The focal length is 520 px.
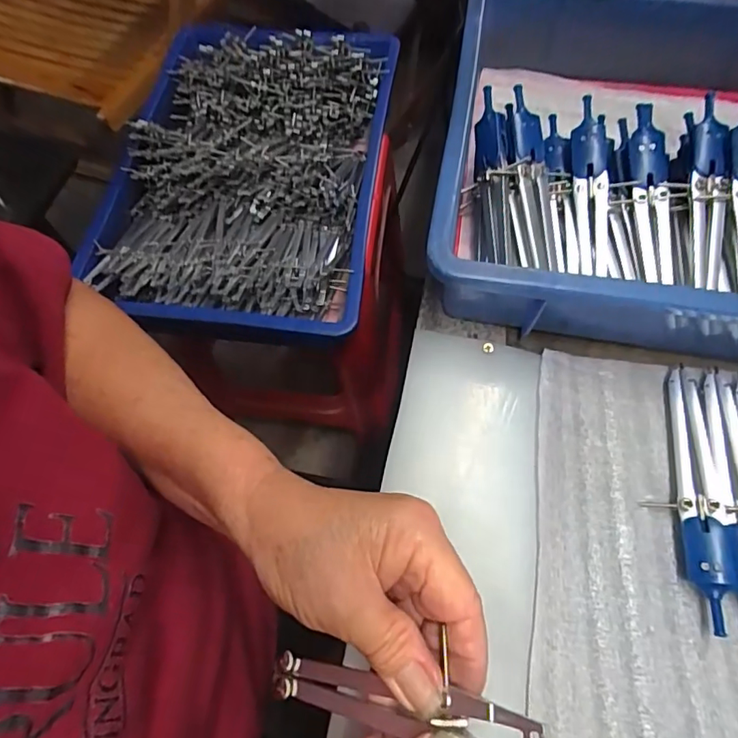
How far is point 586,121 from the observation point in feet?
1.108

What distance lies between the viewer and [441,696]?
0.194 m

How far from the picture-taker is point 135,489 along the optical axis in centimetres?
24.9

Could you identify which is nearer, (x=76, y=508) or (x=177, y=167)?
(x=76, y=508)

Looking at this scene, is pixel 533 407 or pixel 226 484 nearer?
pixel 226 484

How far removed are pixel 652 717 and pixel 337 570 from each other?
19.8cm

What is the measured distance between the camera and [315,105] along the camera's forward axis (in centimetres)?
60.6

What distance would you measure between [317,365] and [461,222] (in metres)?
0.392

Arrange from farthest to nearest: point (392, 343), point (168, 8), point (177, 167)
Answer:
point (168, 8) → point (392, 343) → point (177, 167)

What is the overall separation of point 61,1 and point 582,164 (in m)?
1.378

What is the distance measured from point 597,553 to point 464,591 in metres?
0.139

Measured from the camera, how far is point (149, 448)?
24.9 centimetres

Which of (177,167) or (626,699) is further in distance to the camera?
(177,167)

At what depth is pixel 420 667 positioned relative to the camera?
0.198m

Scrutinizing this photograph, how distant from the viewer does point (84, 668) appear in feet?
0.642

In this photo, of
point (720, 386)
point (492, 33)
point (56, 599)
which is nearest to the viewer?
point (56, 599)

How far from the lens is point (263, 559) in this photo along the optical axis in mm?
202

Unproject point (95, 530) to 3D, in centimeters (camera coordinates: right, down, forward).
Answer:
(-11.2, 6.5, 21.4)

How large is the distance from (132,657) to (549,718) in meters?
0.202

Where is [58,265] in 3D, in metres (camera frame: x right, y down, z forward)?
(-0.166, -0.055, 0.273)

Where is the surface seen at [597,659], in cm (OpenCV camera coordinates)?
(11.8, 15.1, 28.1)

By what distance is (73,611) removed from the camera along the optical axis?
7.65 inches

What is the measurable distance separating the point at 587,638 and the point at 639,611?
3.3cm
